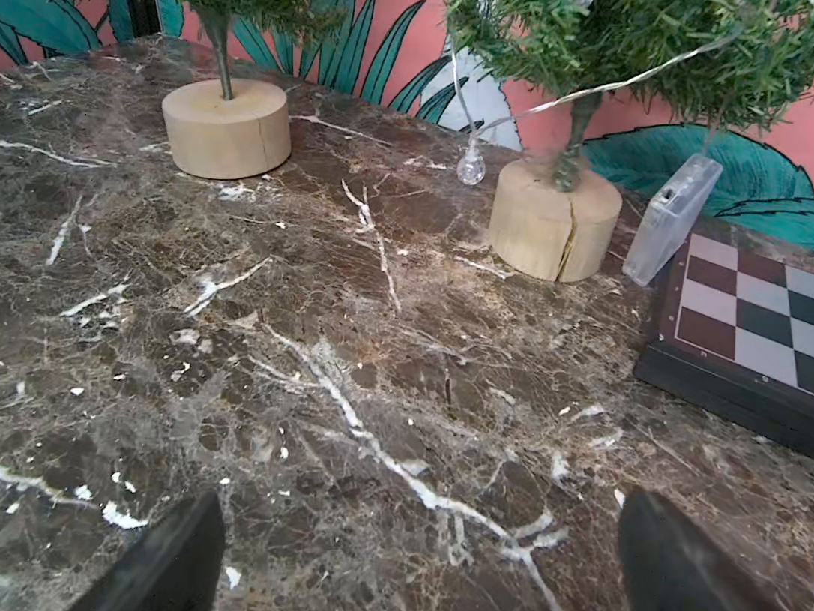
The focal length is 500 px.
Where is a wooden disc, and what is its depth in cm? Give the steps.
Location: (227, 136)
Edge pixels: (168, 134), (288, 123)
Apparent span = √((288 - 168)² + (134 - 123)²) = 121 px
Real span ≈ 10.0 cm
Distance = focal length · real span / apparent span = 500 · 10.0 / 121 = 41.3 cm
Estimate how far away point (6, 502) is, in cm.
22.1
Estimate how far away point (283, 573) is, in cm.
21.0
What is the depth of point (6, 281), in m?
0.33
